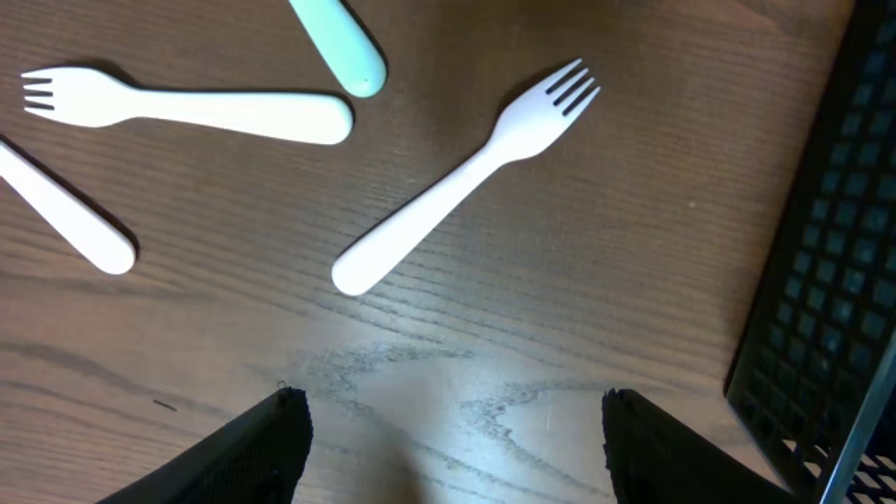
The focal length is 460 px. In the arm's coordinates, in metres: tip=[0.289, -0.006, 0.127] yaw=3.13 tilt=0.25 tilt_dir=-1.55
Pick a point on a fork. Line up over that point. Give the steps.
Fork: pixel (542, 112)
Going straight down, the gripper lands at: (452, 263)
Offset right in the image ≈ 0.041 m
Offset up in the image ≈ 0.073 m
Image right, in the arm's axes = (cos(yaw), sin(yaw)) = (cos(3.13), sin(3.13)) = (-1.000, 0.012)
Image up, in the arm's axes = (-sin(yaw), cos(yaw)) = (-0.012, -1.000)
Move = offset right × image right + offset up × image up = 0.041 × (-1.000, 0.012) + 0.073 × (-0.012, -1.000) = (-0.042, -0.073) m
New position = tip + move = (0.289, -0.006) + (-0.042, -0.073) = (0.247, -0.079) m
Distance to move = √((-0.042)² + (-0.073)²) = 0.084 m
Lined up before moving (within 0.02 m)? 0.084 ≥ 0.02, so no
